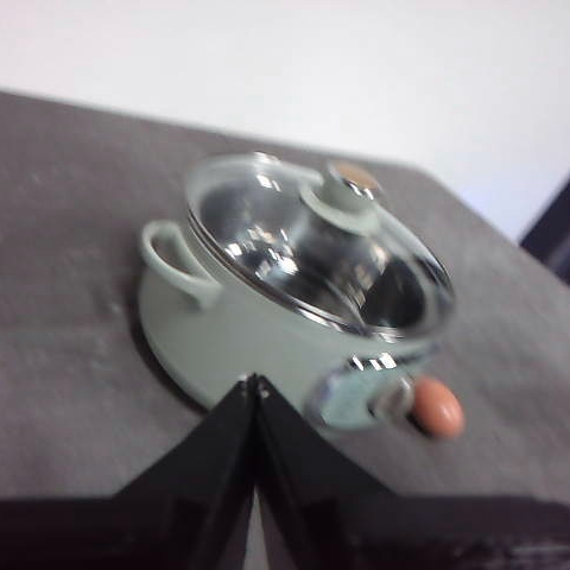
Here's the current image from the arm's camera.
If you compare how far the egg and the pot located at x=306, y=232 are from the gripper's fingertips, which one is farther?

The egg

Moving the lid horizontally to reach the egg: right or left?

Right

Would 0.6m of travel straight ahead put the fingertips short of the lid?

No

Ignoring horizontal offset, is the lid down or up from the egg in the frame?

Up

